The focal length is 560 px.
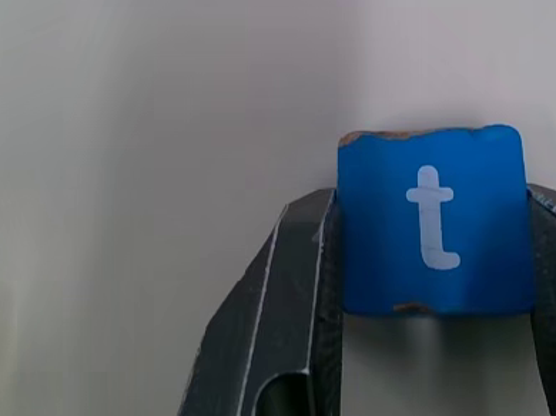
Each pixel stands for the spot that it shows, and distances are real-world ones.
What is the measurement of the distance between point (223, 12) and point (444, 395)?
8.7 cm

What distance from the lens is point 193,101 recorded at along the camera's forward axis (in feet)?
0.376

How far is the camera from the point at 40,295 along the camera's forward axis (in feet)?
0.353

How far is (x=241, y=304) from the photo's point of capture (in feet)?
0.235

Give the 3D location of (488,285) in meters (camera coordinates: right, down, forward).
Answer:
(0.034, 0.013, 0.090)

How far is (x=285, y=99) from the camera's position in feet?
0.359

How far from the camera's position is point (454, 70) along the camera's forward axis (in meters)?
0.105

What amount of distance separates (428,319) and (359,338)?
0.039 ft

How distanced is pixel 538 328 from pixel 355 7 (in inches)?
2.83

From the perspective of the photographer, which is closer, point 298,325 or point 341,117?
point 298,325

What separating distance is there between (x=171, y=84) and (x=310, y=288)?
0.208 feet

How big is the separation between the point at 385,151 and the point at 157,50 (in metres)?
0.055

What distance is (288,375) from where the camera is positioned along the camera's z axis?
0.204 feet

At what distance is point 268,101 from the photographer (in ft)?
0.362

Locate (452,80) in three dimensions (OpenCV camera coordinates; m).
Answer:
(0.034, -0.025, 0.105)

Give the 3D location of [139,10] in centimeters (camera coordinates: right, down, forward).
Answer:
(-3.0, -4.3, 12.3)

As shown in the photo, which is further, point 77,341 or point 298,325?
point 77,341

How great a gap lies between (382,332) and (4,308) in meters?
0.068

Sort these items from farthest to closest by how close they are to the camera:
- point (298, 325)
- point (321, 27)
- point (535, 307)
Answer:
point (321, 27) > point (535, 307) > point (298, 325)

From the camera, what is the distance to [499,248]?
0.294 ft

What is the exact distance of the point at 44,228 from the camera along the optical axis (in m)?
0.112

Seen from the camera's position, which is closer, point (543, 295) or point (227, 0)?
point (543, 295)

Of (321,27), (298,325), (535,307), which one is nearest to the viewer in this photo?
(298,325)
